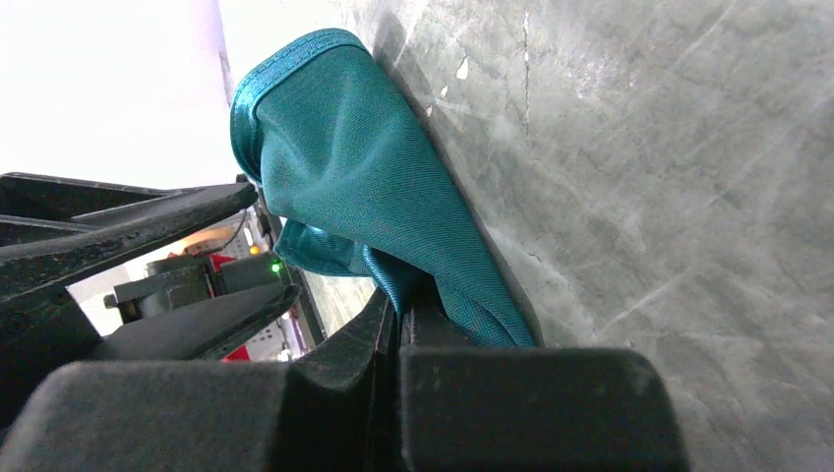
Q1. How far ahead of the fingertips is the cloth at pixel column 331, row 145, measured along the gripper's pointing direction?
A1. 0.7 in

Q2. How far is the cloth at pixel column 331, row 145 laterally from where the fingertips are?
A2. left by 0.8 in

